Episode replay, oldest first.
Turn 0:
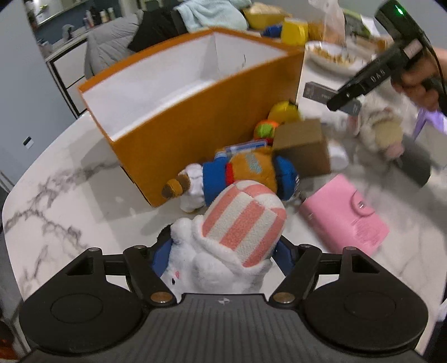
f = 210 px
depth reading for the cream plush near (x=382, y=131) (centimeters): 21.1
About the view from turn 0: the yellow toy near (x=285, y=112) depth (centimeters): 25.6
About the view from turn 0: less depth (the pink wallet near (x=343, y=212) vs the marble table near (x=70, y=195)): pink wallet
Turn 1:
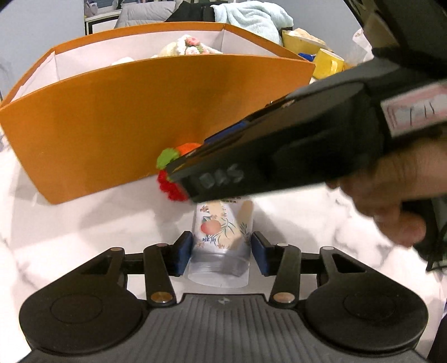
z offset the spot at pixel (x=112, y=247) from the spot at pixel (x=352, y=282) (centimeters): 8.3
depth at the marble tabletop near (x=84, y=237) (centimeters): 14.1
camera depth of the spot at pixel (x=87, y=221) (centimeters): 15.0
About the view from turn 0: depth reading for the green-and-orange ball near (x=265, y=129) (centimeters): 24.3
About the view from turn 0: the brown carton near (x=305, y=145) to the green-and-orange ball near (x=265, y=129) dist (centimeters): 6.0
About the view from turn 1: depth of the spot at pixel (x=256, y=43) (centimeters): 23.3
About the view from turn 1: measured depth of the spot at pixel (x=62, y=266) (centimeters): 12.1
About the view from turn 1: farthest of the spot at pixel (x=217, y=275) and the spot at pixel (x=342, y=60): spot at pixel (x=342, y=60)
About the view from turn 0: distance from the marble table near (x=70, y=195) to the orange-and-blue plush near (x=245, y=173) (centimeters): 26.8
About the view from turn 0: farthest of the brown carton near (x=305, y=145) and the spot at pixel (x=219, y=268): brown carton near (x=305, y=145)
